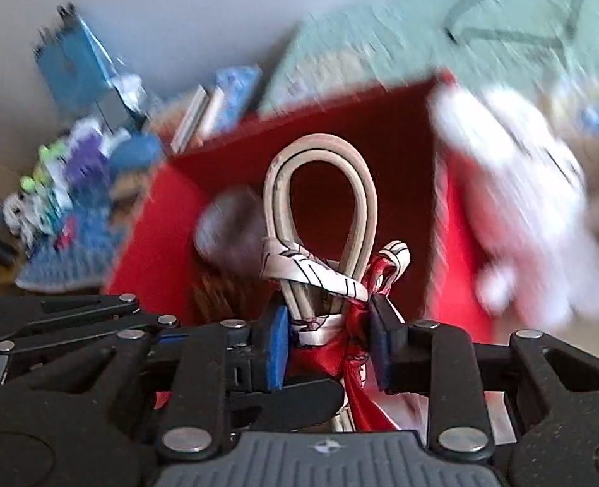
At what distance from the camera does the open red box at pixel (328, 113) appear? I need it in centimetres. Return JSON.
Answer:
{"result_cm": 35.6}
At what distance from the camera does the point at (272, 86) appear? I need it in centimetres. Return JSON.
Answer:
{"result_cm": 69.0}
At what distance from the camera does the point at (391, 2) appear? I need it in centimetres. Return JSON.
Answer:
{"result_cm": 63.5}
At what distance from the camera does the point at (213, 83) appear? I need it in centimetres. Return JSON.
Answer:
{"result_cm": 82.1}
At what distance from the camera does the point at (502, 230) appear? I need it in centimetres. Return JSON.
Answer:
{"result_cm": 24.4}
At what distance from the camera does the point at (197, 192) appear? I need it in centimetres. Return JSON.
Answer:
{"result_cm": 49.4}
